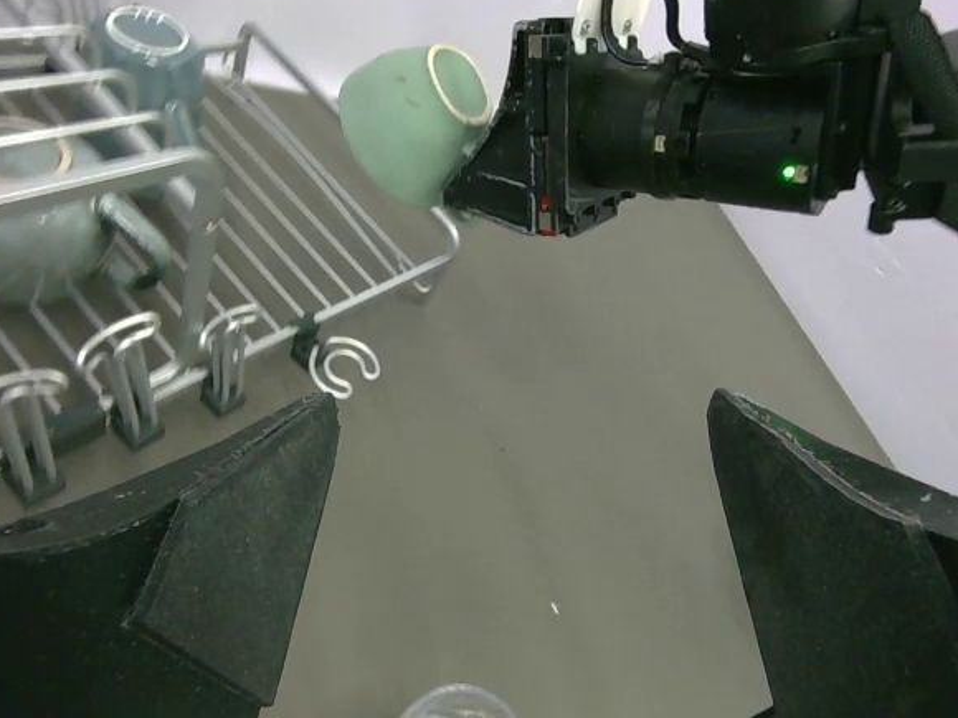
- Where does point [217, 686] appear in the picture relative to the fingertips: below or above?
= below
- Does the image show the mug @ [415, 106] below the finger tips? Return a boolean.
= false
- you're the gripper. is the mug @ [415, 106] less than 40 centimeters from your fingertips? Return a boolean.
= true
